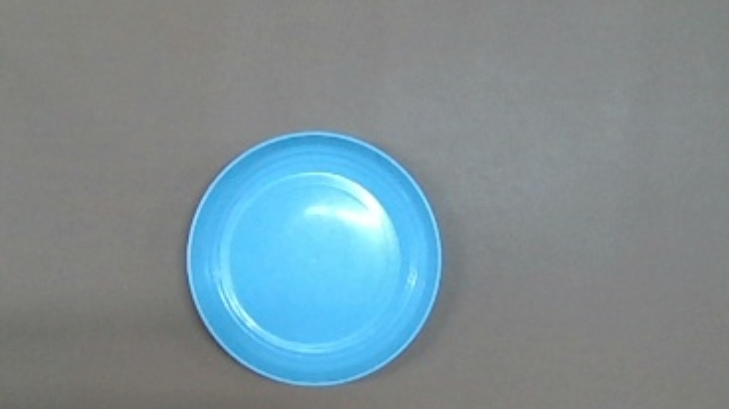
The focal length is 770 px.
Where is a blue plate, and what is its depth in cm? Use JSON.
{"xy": [316, 243], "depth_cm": 61.4}
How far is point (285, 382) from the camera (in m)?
0.60
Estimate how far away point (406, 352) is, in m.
0.63
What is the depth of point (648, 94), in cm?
61.2
